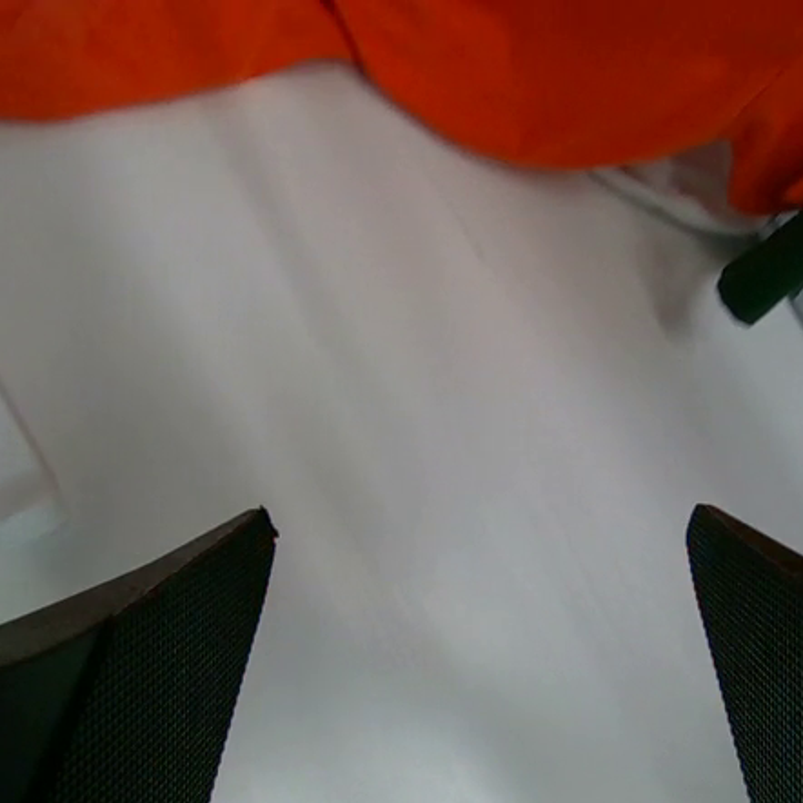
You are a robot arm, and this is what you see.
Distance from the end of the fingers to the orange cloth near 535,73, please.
around 36cm
